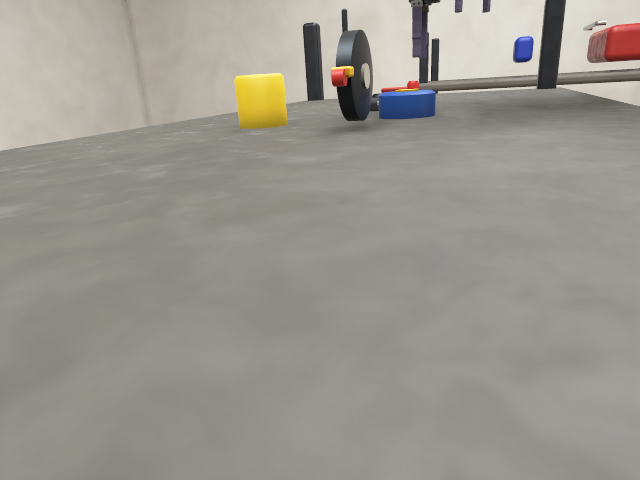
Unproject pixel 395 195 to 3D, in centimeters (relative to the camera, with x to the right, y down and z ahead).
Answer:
(4.9, -2.9, 28.5)

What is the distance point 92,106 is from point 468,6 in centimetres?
347.4

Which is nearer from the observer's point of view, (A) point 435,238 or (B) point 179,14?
(A) point 435,238

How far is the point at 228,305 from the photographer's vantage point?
0.510 feet

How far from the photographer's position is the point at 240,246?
21.2 cm

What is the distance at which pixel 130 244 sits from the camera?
225 mm

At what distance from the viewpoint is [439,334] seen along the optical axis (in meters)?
0.130

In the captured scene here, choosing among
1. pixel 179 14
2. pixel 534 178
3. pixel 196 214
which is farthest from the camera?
pixel 179 14

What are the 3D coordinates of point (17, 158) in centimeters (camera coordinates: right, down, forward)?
(-40.5, -10.9, 59.3)

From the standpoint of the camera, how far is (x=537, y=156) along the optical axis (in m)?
0.380

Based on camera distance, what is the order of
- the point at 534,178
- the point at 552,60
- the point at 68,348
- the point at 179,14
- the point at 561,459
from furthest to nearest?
the point at 179,14, the point at 552,60, the point at 534,178, the point at 68,348, the point at 561,459

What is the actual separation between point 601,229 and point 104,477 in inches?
8.42

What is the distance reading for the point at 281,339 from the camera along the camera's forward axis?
0.133 m

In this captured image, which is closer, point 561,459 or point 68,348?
point 561,459

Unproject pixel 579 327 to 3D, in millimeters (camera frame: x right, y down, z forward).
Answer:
(75, 25, 129)

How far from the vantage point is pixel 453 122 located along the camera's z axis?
2.236ft

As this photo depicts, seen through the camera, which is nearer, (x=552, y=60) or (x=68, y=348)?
(x=68, y=348)

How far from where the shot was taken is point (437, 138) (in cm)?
52.4

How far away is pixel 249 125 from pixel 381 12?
3490 millimetres

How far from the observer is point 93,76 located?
421.6 cm

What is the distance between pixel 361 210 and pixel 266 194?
3.23 inches

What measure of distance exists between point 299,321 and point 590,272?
109 millimetres

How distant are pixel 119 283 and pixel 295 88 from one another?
431.0 centimetres
